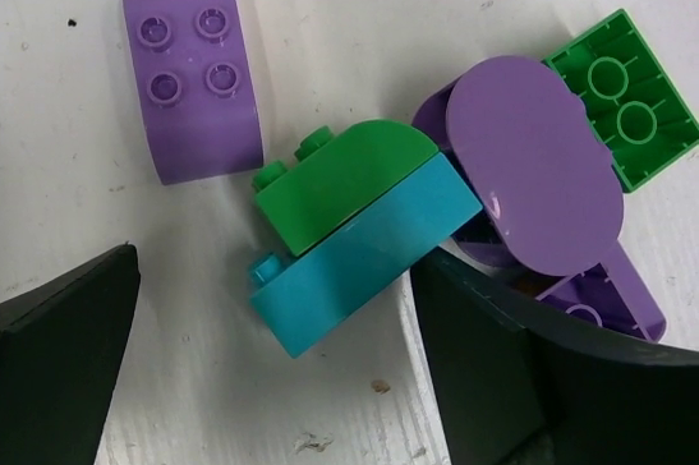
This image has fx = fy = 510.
Panning which way, right or left, would bring the purple lego near (194, 88) through the centre of the view before it exits? Answer: Left
Approaching the purple lego near (194, 88) to sweep it apart from the green lego near (640, 118): come at it from the left or right, in camera terms? Answer: Right
Would the test x < width / 2 evaluate to true for the green lego near (640, 118)? Answer: No
